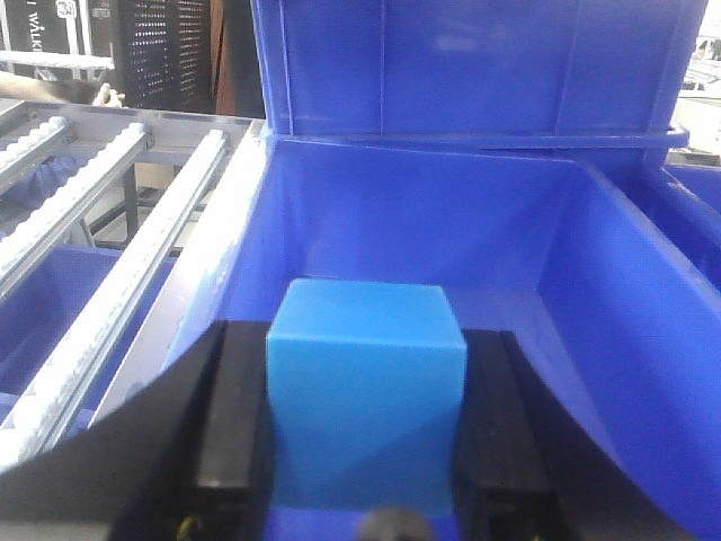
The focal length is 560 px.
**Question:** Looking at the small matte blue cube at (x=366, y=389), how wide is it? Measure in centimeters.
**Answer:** 3.3cm.

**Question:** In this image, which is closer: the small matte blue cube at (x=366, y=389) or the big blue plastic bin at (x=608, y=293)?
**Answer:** The small matte blue cube.

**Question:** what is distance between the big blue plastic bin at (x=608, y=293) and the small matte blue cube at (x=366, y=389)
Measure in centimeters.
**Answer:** 47.8cm.

